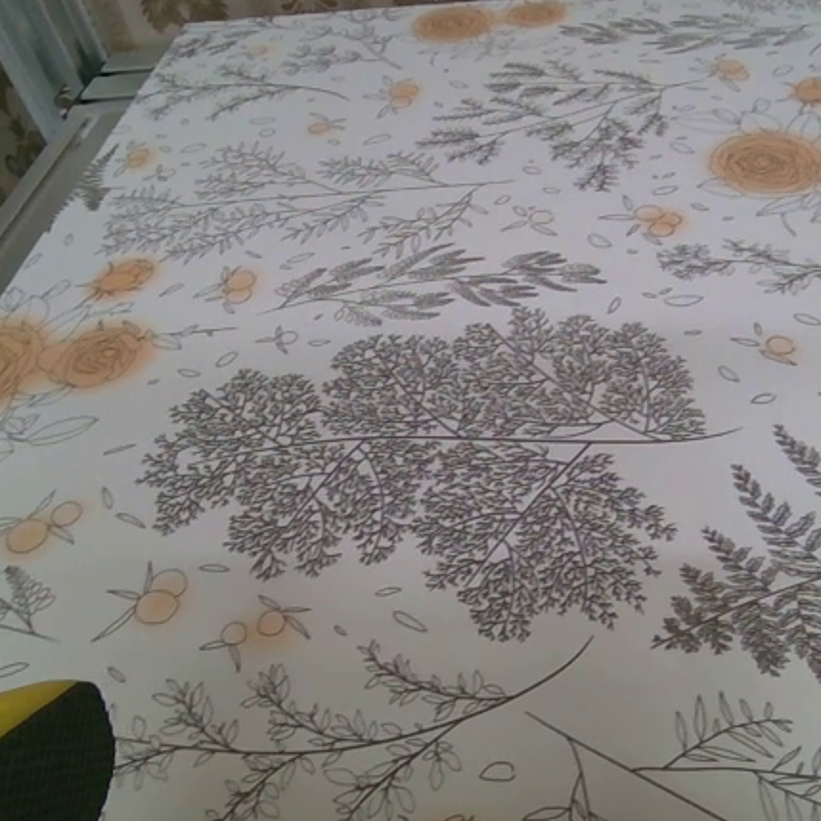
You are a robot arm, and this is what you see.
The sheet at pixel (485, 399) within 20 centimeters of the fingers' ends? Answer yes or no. Yes
